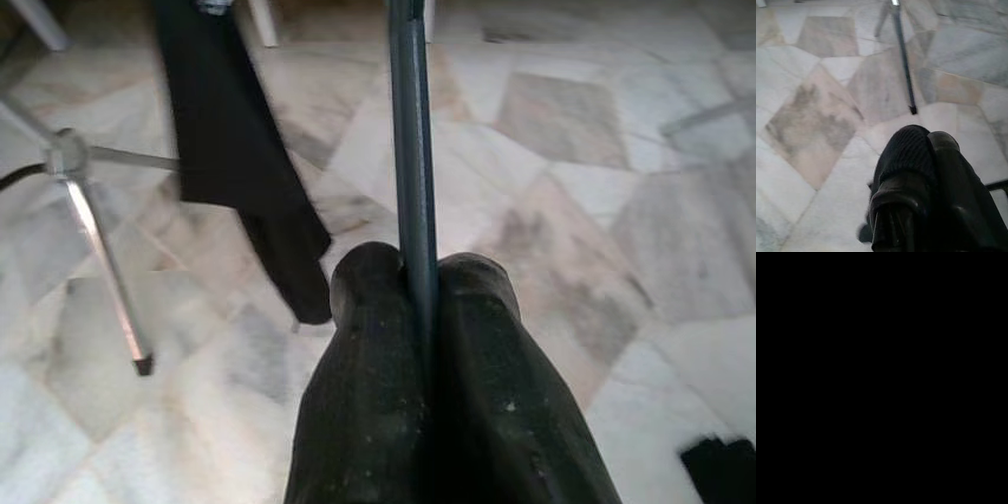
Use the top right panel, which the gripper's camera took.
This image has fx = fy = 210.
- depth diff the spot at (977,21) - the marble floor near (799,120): 16.2 cm
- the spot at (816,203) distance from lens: 68.0 cm
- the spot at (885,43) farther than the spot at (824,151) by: 18.7 cm
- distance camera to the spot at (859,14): 102.4 cm
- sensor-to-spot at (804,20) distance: 102.3 cm
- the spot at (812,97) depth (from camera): 84.4 cm
